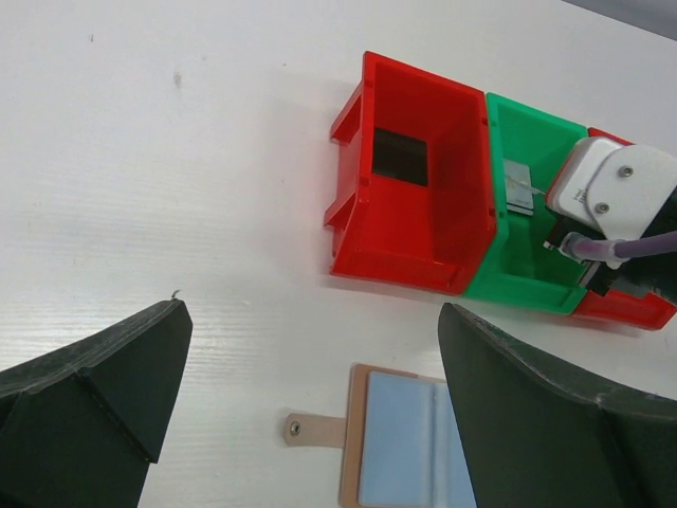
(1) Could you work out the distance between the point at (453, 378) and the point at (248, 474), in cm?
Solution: 23.9 cm
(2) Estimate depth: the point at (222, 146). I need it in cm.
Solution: 39.0 cm
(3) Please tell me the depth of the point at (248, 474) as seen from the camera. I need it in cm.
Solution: 31.4 cm
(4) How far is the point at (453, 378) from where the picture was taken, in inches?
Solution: 5.1 in
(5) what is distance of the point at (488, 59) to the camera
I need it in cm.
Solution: 56.0 cm
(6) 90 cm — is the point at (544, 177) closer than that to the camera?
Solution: Yep
